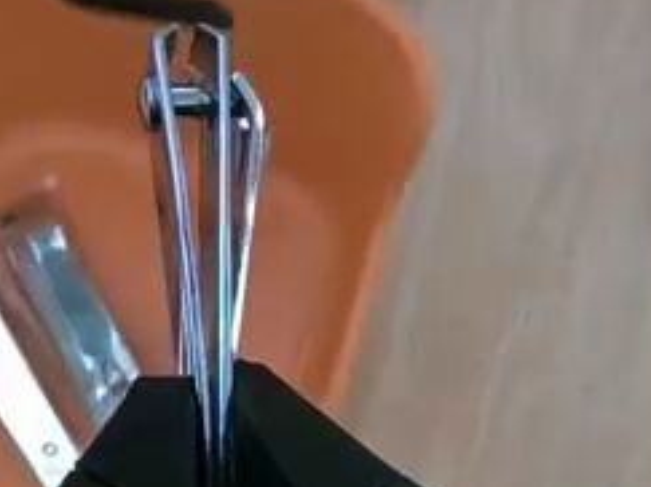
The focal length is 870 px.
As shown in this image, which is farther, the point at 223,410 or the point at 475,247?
the point at 475,247

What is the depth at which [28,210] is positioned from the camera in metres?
0.247

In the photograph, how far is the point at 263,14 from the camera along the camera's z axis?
0.189m

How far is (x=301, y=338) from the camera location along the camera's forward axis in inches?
9.30

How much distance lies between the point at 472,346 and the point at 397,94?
82 millimetres

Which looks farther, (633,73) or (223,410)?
(633,73)

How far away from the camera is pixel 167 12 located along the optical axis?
0.647 feet

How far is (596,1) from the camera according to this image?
278 mm

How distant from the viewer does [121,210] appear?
9.74 inches

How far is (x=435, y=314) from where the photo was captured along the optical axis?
0.241 m

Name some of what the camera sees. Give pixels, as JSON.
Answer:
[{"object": "silvery nail clipper", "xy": [196, 180]}]

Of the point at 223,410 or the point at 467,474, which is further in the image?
the point at 467,474

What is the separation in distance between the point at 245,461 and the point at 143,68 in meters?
0.156

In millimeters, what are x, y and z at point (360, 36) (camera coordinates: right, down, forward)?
(6, -42, 183)

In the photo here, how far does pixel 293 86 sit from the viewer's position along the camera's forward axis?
0.206 metres

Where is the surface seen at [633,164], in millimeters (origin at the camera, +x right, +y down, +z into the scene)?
(81, -21, 258)

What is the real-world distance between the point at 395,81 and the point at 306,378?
0.282 ft
